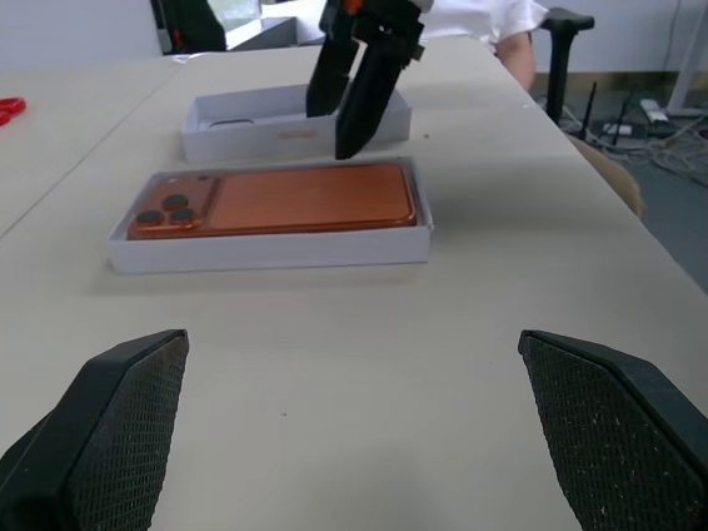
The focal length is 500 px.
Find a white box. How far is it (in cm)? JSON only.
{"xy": [223, 115], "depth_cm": 46.2}
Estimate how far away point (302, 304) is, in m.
0.237
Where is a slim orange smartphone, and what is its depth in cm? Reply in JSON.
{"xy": [334, 197], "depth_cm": 27.9}
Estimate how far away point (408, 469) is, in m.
0.158
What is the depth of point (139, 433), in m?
0.076
